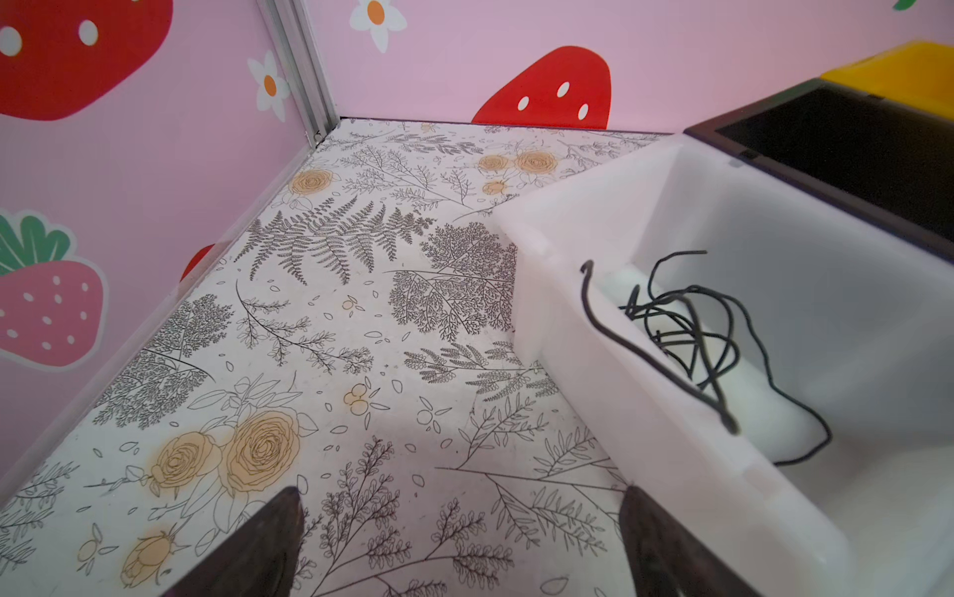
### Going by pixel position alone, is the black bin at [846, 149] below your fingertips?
nope

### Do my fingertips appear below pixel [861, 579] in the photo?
nope

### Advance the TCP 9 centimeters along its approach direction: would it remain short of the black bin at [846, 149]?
yep

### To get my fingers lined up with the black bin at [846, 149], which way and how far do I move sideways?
right 240 millimeters

